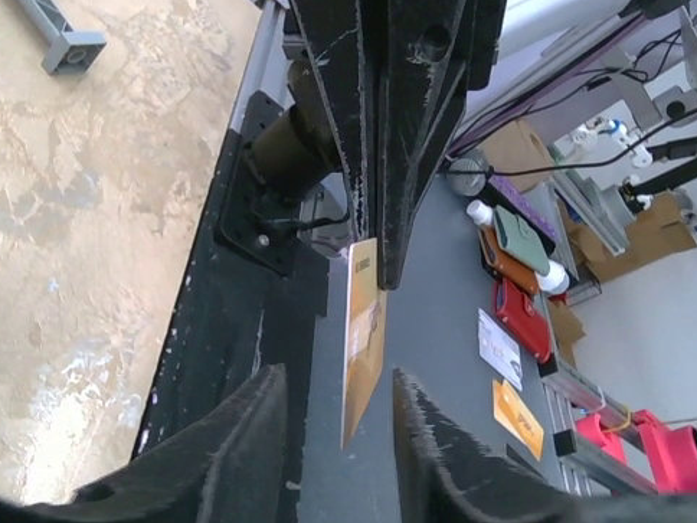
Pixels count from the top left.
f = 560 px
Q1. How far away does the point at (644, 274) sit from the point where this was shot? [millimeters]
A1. 2747 millimeters.

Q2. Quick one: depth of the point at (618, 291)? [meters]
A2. 2.794 meters.

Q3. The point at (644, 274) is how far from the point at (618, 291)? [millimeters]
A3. 148 millimeters.

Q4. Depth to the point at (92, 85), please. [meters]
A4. 0.408 meters.

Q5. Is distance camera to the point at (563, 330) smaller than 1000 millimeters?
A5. No.

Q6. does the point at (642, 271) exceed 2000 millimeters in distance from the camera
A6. Yes.

